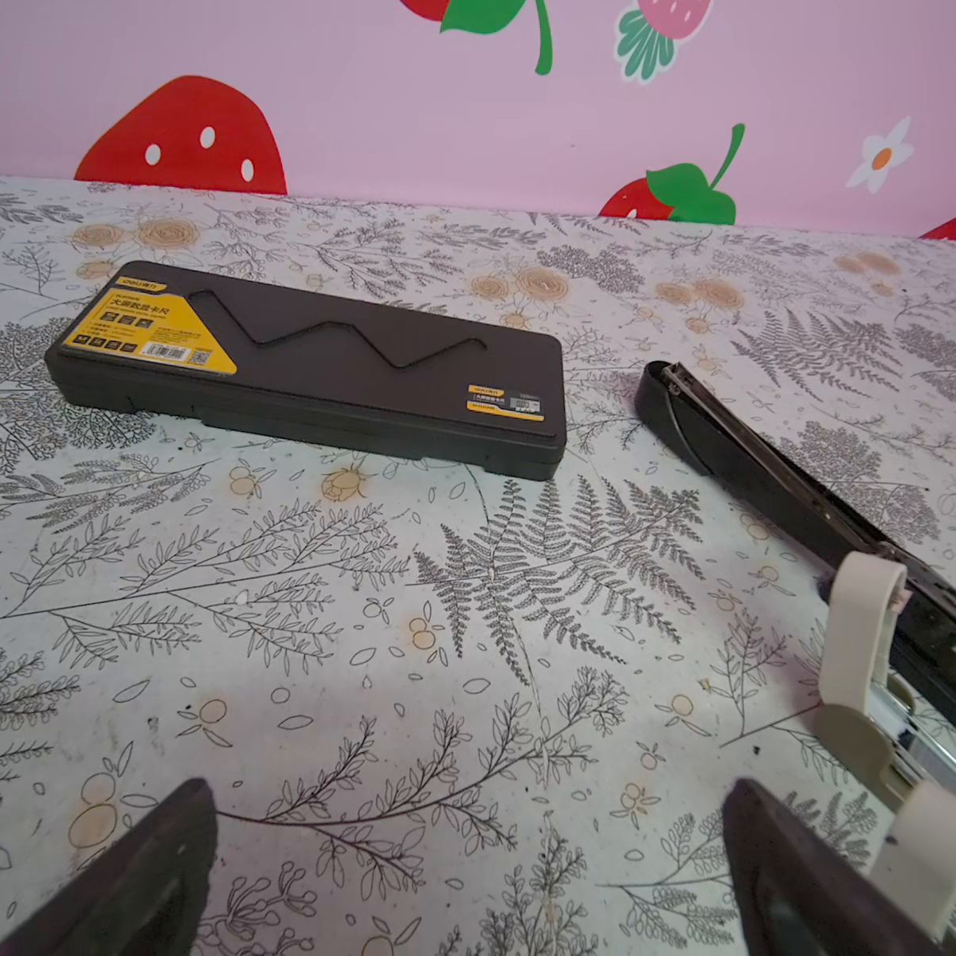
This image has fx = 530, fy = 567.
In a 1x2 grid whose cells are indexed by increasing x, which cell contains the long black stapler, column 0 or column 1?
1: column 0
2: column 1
2: column 1
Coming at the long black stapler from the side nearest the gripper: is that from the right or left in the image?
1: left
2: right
1: left
